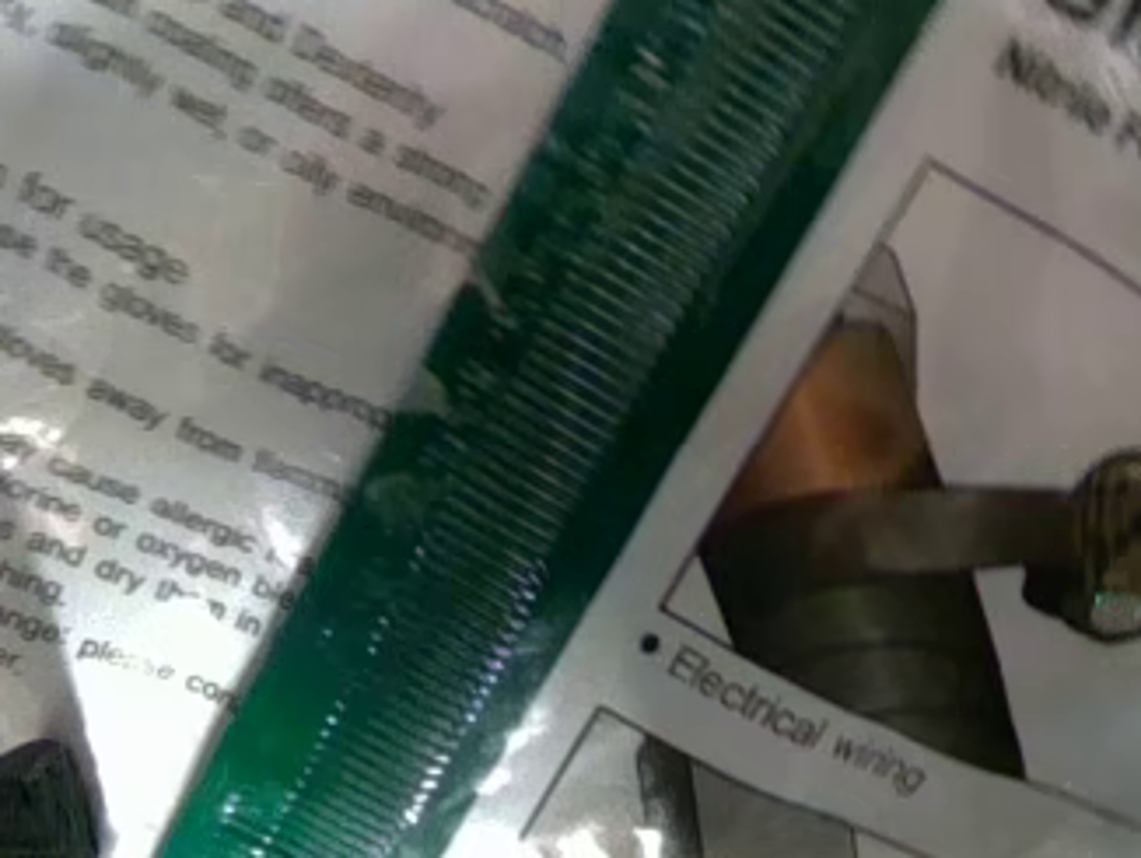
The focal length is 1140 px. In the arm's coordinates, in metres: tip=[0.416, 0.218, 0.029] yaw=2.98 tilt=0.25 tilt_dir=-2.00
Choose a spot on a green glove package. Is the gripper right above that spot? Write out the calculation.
Green glove package: pixel (614, 320)
Spot straight below the gripper: (613, 777)
Gap right in the picture ≈ -0.001 m
Gap up in the picture ≈ 0.040 m
Picture right, in the arm's axes = (cos(yaw), sin(yaw)) = (cos(2.98), sin(2.98)) = (-0.987, 0.161)
Picture up, in the arm's axes = (-sin(yaw), cos(yaw)) = (-0.161, -0.987)
Move = gap right × picture right + gap up × picture up = -0.001 × (-0.987, 0.161) + 0.040 × (-0.161, -0.987) = (-0.005, -0.040) m
New position = tip + move = (0.416, 0.218) + (-0.005, -0.040) = (0.411, 0.178) m
Distance to move = √((-0.005)² + (-0.040)²) = 0.040 m
Lined up (within 0.02 m)? 0.040 ≥ 0.02, so no
